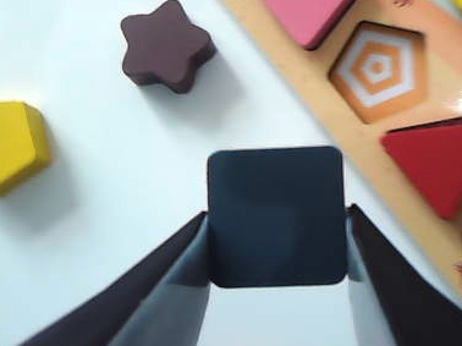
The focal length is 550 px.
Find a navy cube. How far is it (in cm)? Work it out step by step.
Position in the image: (276, 214)
Endpoints: (273, 148), (279, 287)
Apparent size = √((279 − 273)² + (287 − 148)²) = 139 px
Real size ≈ 3.2 cm
Depth = focal length × real size / apparent size = 550 × 3.2 / 139 = 12.7 cm
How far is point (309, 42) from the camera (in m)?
0.196
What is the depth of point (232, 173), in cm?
13.0
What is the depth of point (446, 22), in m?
0.191
